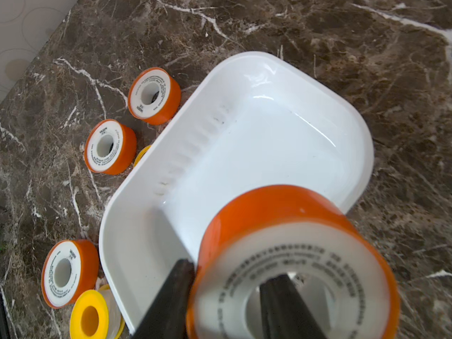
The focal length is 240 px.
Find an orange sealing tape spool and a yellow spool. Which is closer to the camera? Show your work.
Orange sealing tape spool: at (281, 230), depth ≈ 7.4 cm
Yellow spool: at (92, 329), depth ≈ 26.6 cm
Depths: 7.4 < 26.6
Answer: orange sealing tape spool
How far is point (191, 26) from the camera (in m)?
0.359
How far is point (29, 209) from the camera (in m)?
0.391
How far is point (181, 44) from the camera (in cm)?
35.7
